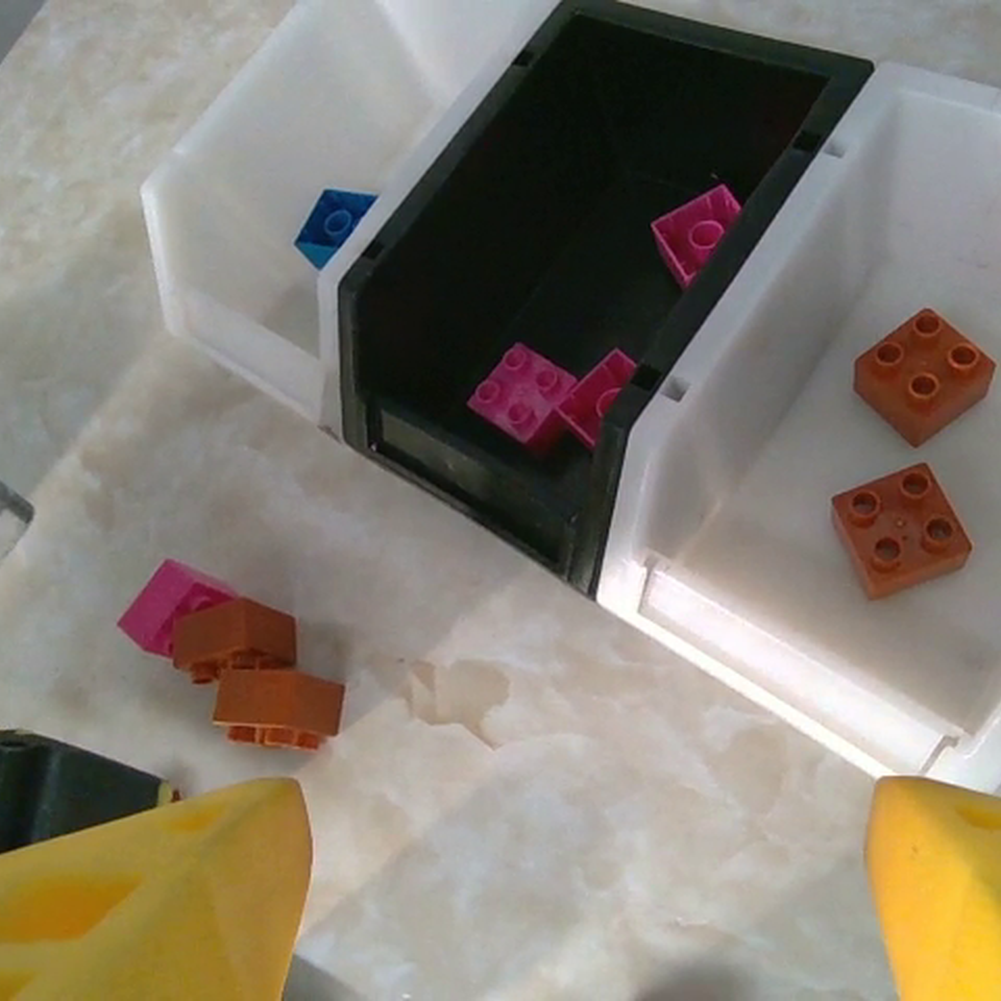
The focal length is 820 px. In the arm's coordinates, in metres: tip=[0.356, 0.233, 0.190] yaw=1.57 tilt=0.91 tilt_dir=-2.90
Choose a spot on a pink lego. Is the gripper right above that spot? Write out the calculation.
Pink lego: pixel (178, 589)
Going straight down, the gripper lands at: (759, 854)
Offset right in the picture ~ -0.203 m
Offset up in the picture ~ 0.095 m
Picture right, in the arm's axes = (cos(yaw), sin(yaw)) = (cos(1.57), sin(1.57)) = (0.001, 1.000)
Picture up, in the arm's axes = (-sin(yaw), cos(yaw)) = (-1.000, 0.001)
Move = offset right * picture right + offset up * picture up = -0.203 * (0.001, 1.000) + 0.095 * (-1.000, 0.001) = (-0.095, -0.203) m
Goal = tip + move = (0.356, 0.233) + (-0.095, -0.203) = (0.261, 0.030) m
Length of the move = sqrt((-0.095)**2 + (-0.203)**2) = 0.224 m
Lined up (within 0.02 m)? 0.224 >= 0.02, so no
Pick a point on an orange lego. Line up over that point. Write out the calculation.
Orange lego: pixel (924, 374)
Going straight down, the gripper lands at: (759, 854)
Offset right in the picture ~ 0.070 m
Offset up in the picture ~ 0.139 m
Picture right, in the arm's axes = (cos(yaw), sin(yaw)) = (cos(1.57), sin(1.57)) = (0.001, 1.000)
Picture up, in the arm's axes = (-sin(yaw), cos(yaw)) = (-1.000, 0.001)
Move = offset right * picture right + offset up * picture up = 0.070 * (0.001, 1.000) + 0.139 * (-1.000, 0.001) = (-0.139, 0.070) m
Goal = tip + move = (0.356, 0.233) + (-0.139, 0.070) = (0.217, 0.303) m
Length of the move = sqrt((-0.139)**2 + 0.070**2) = 0.156 m
Already lined up (within 0.02 m)? 0.156 >= 0.02, so no
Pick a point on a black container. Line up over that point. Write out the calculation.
Black container: pixel (632, 109)
Going straight down, the gripper lands at: (759, 854)
Offset right in the picture ~ -0.017 m
Offset up in the picture ~ 0.266 m
Picture right, in the arm's axes = (cos(yaw), sin(yaw)) = (cos(1.57), sin(1.57)) = (0.001, 1.000)
Picture up, in the arm's axes = (-sin(yaw), cos(yaw)) = (-1.000, 0.001)
Move = offset right * picture right + offset up * picture up = -0.017 * (0.001, 1.000) + 0.266 * (-1.000, 0.001) = (-0.266, -0.017) m
Goal = tip + move = (0.356, 0.233) + (-0.266, -0.017) = (0.090, 0.216) m
Length of the move = sqrt((-0.266)**2 + (-0.017)**2) = 0.267 m
Already lined up (within 0.02 m)? 0.267 >= 0.02, so no
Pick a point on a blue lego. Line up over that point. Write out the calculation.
Blue lego: pixel (340, 209)
Going straight down, the gripper lands at: (759, 854)
Offset right in the picture ~ -0.155 m
Offset up in the picture ~ 0.268 m
Picture right, in the arm's axes = (cos(yaw), sin(yaw)) = (cos(1.57), sin(1.57)) = (0.001, 1.000)
Picture up, in the arm's axes = (-sin(yaw), cos(yaw)) = (-1.000, 0.001)
Move = offset right * picture right + offset up * picture up = -0.155 * (0.001, 1.000) + 0.268 * (-1.000, 0.001) = (-0.268, -0.155) m
Goal = tip + move = (0.356, 0.233) + (-0.268, -0.155) = (0.088, 0.078) m
Length of the move = sqrt((-0.268)**2 + (-0.155)**2) = 0.310 m
Already lined up (within 0.02 m)? 0.310 >= 0.02, so no
